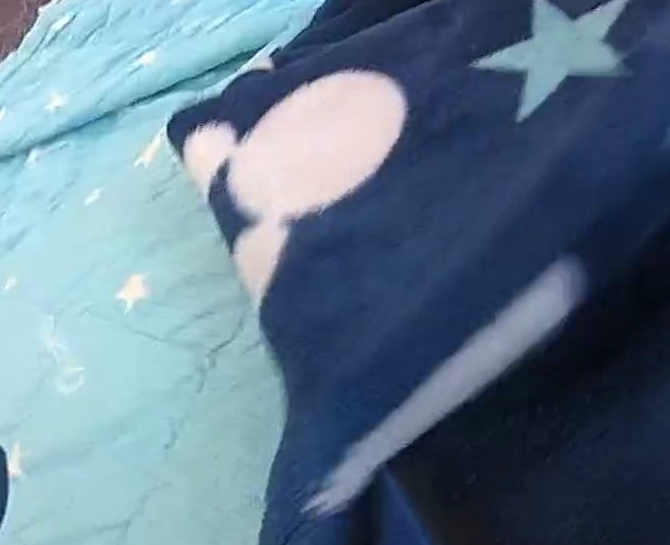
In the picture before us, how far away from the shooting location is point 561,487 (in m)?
0.096

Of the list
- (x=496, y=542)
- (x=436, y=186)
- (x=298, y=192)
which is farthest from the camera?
(x=298, y=192)

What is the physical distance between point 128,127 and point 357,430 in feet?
1.562

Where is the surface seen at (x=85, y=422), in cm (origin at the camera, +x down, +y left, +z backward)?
(5.5, 9.0, -21.1)

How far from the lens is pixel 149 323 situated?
228 mm

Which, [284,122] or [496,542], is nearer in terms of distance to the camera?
[496,542]

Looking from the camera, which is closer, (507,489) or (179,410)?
(507,489)

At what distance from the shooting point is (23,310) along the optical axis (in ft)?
1.017

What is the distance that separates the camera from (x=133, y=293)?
248mm

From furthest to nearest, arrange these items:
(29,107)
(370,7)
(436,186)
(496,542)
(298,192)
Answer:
(29,107)
(370,7)
(298,192)
(436,186)
(496,542)

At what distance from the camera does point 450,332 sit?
0.368 ft

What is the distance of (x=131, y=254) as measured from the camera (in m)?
0.271

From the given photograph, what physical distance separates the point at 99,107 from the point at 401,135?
1.485ft

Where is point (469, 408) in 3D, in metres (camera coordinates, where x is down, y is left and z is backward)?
(0.023, -0.025, -0.108)

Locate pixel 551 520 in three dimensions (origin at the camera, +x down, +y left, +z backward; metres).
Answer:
(0.039, -0.038, -0.094)

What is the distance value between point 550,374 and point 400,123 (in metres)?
0.084

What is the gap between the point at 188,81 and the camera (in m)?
0.519

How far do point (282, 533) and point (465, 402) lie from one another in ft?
0.133

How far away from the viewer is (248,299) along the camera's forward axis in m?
0.206

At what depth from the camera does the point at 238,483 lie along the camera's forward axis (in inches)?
6.25

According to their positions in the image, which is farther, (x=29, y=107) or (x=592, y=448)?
(x=29, y=107)

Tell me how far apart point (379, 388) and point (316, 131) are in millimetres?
95
